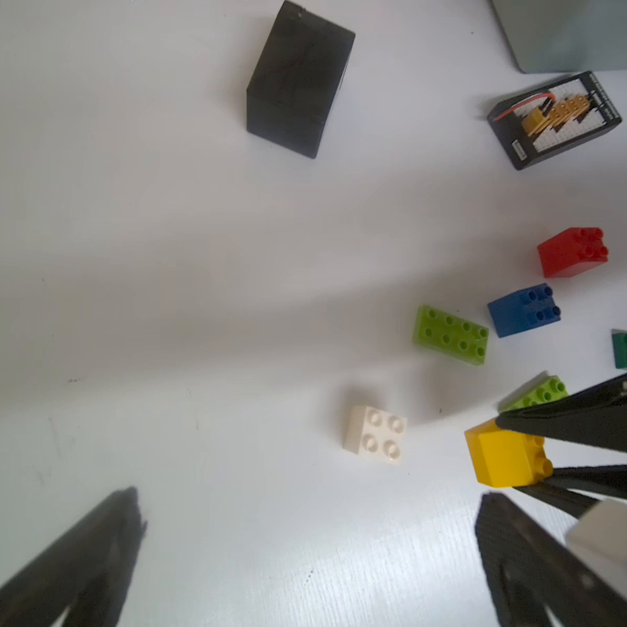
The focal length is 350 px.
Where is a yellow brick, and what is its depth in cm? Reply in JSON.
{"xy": [510, 460], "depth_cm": 20.6}
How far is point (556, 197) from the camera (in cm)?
36.4
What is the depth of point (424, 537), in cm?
26.6
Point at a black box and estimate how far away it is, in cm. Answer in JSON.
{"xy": [308, 46], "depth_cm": 29.6}
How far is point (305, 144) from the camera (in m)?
0.311
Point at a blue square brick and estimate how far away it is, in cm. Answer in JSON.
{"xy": [524, 310], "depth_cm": 28.8}
